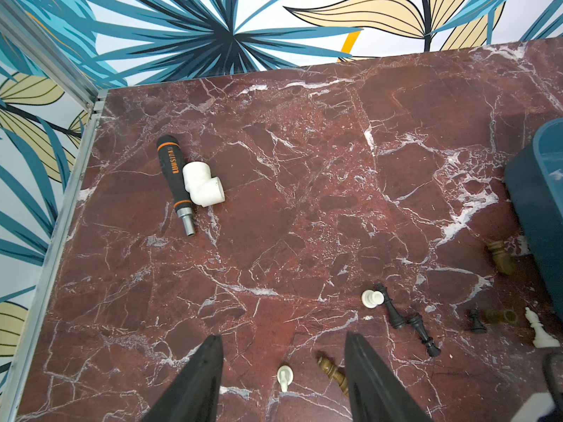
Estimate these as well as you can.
- left/right distance from the fingertips to the black pawn @ (416, 323)
Measure in meters. Tell me briefly.
- Something like 0.15 metres right.
- For the white pipe elbow @ (204, 188), what's the left/right correction for the gripper, in meters? Tell me briefly.
- Something like 0.11 metres left.
- The gold pawn @ (329, 368) relative to the end effector axis, up/down, as seen from the wrist camera, in meters? Answer in a sentence.
- Move 0.17 metres down.
- Does the gold pawn @ (329, 368) appear on the left or right relative to the tool tip? Tell me briefly.
- Right for the gold pawn @ (329, 368).
- How far away along the pointing direction is the black pawn @ (416, 323) from the gripper fingertips, in meters? Tell me briefly.
- About 0.12 metres.
- distance from camera to the white pipe elbow @ (204, 188), in meters? Tell me briefly.
- 0.32 metres.
- 0.063 metres forward along the gripper axis — would that still leave it short of the gold pawn @ (329, 368)?
- Yes.
